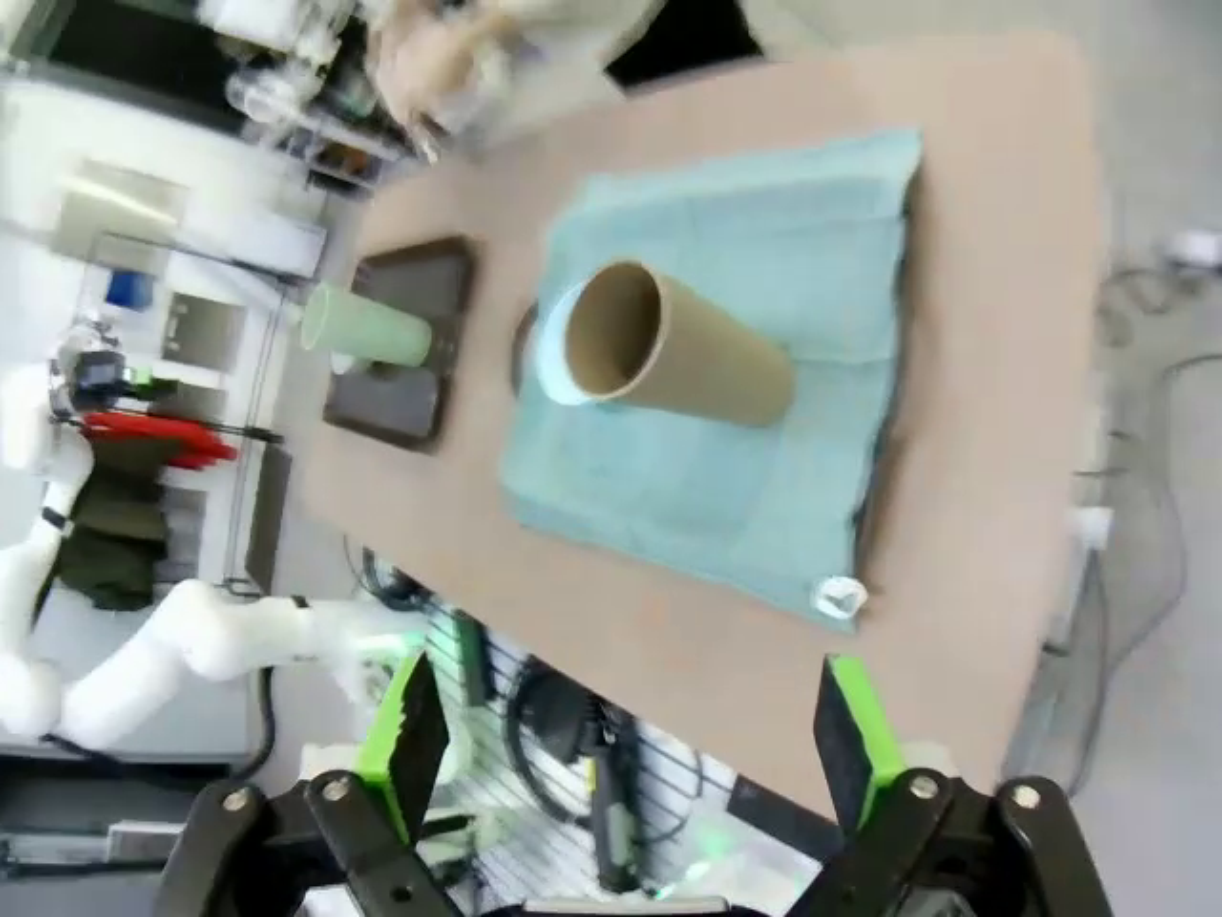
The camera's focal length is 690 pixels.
Operator: Would the tan tumbler go between two walls 200 mm apart? (yes/no)
Robot: yes
